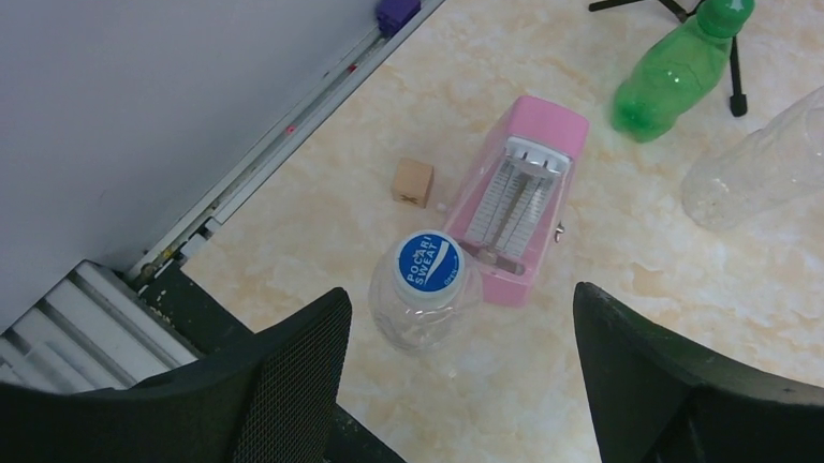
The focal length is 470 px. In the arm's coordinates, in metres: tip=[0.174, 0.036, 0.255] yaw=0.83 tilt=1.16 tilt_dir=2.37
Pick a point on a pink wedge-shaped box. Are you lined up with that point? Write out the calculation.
Pink wedge-shaped box: pixel (523, 213)
Where the gripper would land if it went straight down: (453, 311)
Offset right in the picture ~ 0.042 m
Offset up in the picture ~ 0.062 m
Picture right, in the arm's axes = (cos(yaw), sin(yaw)) = (cos(0.83), sin(0.83)) = (0.675, 0.738)
Picture up, in the arm's axes = (-sin(yaw), cos(yaw)) = (-0.738, 0.675)
Move = offset right * picture right + offset up * picture up = 0.042 * (0.675, 0.738) + 0.062 * (-0.738, 0.675) = (-0.017, 0.073) m
Goal = tip + move = (0.174, 0.036) + (-0.017, 0.073) = (0.157, 0.109) m
Distance to move = sqrt((-0.017)**2 + 0.073**2) = 0.075 m
Lined up (within 0.02 m)? 0.075 >= 0.02, so no
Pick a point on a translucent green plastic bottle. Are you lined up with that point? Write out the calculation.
Translucent green plastic bottle: pixel (671, 77)
Where the gripper would land if it went straight down: (453, 311)
Offset right in the picture ~ 0.173 m
Offset up in the picture ~ 0.195 m
Picture right, in the arm's axes = (cos(yaw), sin(yaw)) = (cos(0.83), sin(0.83)) = (0.675, 0.738)
Picture up, in the arm's axes = (-sin(yaw), cos(yaw)) = (-0.738, 0.675)
Move = offset right * picture right + offset up * picture up = 0.173 * (0.675, 0.738) + 0.195 * (-0.738, 0.675) = (-0.027, 0.259) m
Goal = tip + move = (0.174, 0.036) + (-0.027, 0.259) = (0.147, 0.295) m
Distance to move = sqrt((-0.027)**2 + 0.259**2) = 0.260 m
Lined up (within 0.02 m)? 0.260 >= 0.02, so no
